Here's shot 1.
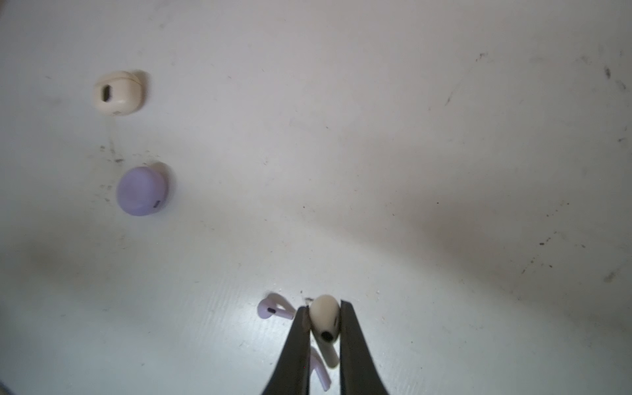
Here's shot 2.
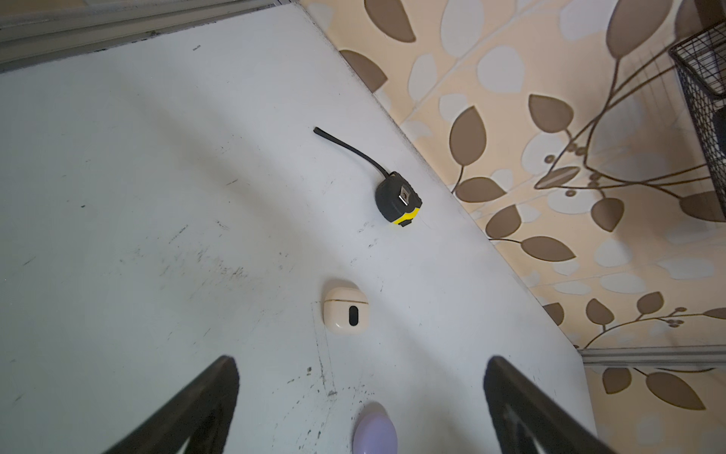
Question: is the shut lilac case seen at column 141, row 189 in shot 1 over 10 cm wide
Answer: no

